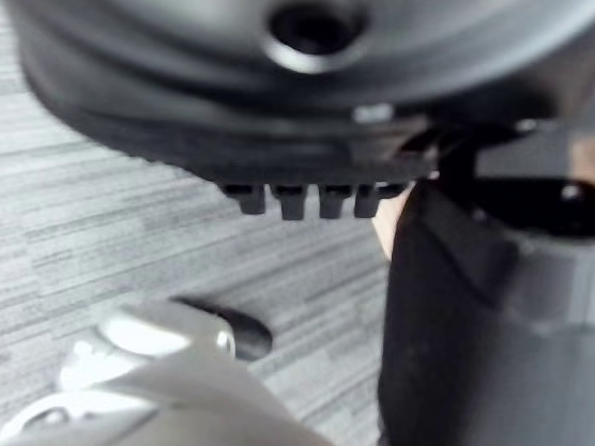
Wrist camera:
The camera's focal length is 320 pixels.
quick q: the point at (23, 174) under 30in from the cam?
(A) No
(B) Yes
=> (B)
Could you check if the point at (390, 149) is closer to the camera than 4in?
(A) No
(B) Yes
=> (B)
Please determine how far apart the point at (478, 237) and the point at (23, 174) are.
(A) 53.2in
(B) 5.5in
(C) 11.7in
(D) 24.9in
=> (D)
